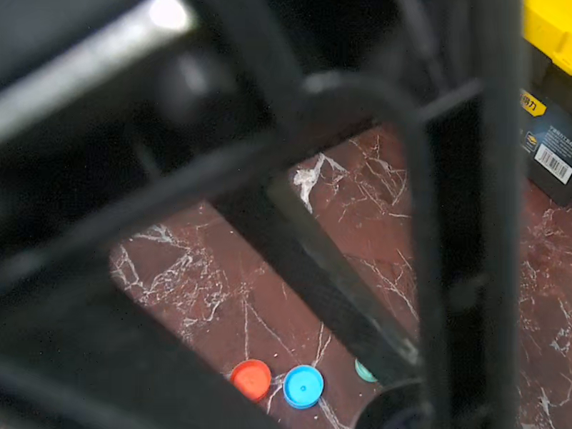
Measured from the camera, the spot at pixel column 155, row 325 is 0.059 meters away.
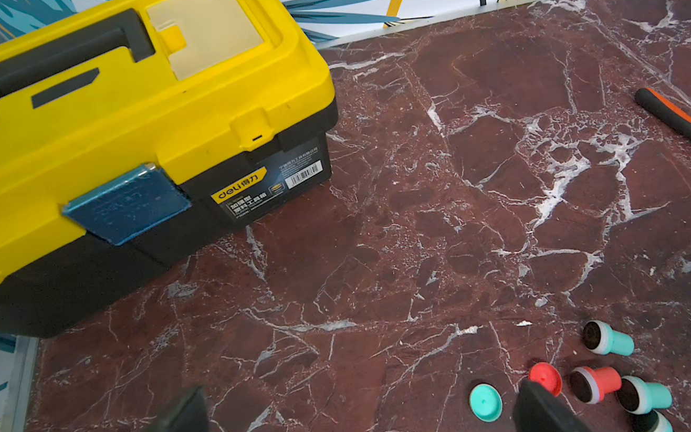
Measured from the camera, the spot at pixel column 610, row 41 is 0.468 meters away.
